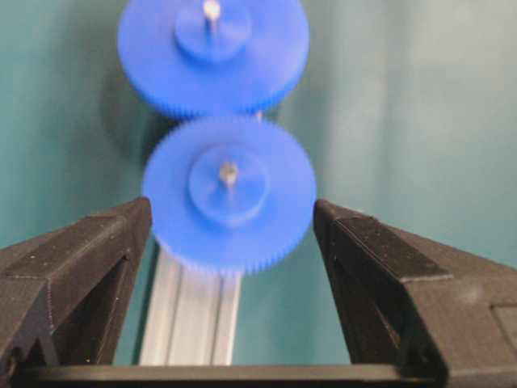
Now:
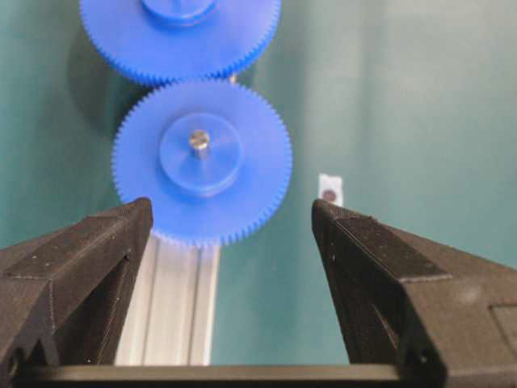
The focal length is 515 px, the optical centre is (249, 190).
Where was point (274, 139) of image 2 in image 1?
[299, 174]
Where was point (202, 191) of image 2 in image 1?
[228, 221]
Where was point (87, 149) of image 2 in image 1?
[117, 177]
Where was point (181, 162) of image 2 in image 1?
[209, 191]
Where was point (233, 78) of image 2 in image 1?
[259, 114]
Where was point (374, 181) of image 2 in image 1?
[394, 219]
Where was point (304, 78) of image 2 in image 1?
[327, 117]
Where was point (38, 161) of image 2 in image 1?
[69, 186]
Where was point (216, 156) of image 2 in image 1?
[242, 187]
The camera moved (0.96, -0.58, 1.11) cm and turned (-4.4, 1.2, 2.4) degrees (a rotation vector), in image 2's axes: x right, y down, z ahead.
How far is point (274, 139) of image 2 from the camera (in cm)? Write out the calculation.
Match in image 1: (299, 174)
Lens distortion: small
With the camera's turn undone = (299, 174) rotated by (4.4, -1.2, -2.4) degrees = (287, 132)
Disparity in x = 287 - 274 = 13 px
Pixels from centre = 287 - 249 = 38 px
Depth = (focal length * move right - pixels from centre * move ahead) / disparity = (515 * 0.96 - 38 * 1.11) / 13 = (494.4 - 42.18) / 13 = 452.22 / 13 = 34.8 cm
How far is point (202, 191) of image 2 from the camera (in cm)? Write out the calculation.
Match in image 1: (228, 221)
Lens distortion: small
With the camera's turn undone = (228, 221) rotated by (4.4, -1.2, -2.4) degrees = (218, 183)
Disparity in x = 218 - 202 = 16 px
Pixels from centre = 218 - 249 = -31 px
Depth = (focal length * move right - pixels from centre * move ahead) / disparity = (515 * 0.96 - (-31) * 1.11) / 16 = (494.4 - (-34.41)) / 16 = 528.81 / 16 = 33.1 cm
